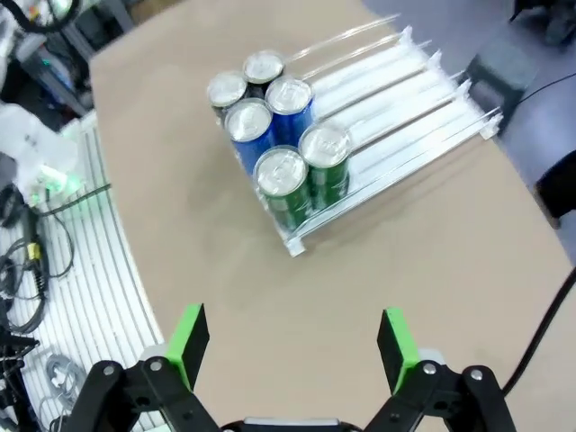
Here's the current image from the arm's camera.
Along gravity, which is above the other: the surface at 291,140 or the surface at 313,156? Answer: The surface at 313,156 is higher.
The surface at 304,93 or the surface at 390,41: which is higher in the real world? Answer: The surface at 304,93 is higher.
